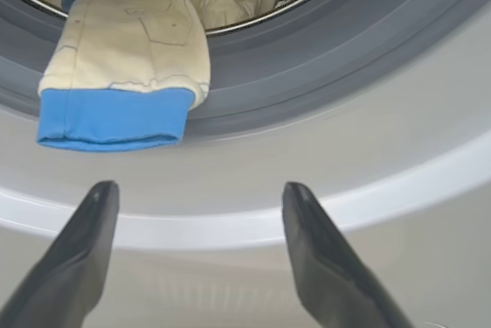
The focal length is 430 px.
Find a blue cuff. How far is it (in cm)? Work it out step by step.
Position in the image: (111, 120)
Endpoints: (39, 120), (186, 119)
Span in pixels = √((186 − 39)² + (120 − 119)²) = 147 px
True span ≈ 6.6 cm
Distance = focal length × true span / span in pixels = 430 × 6.6 / 147 = 19.3 cm
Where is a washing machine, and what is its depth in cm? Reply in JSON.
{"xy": [470, 135], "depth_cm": 22.2}
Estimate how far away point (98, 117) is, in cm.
19.5
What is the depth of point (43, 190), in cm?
26.9
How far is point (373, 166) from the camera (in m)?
0.246
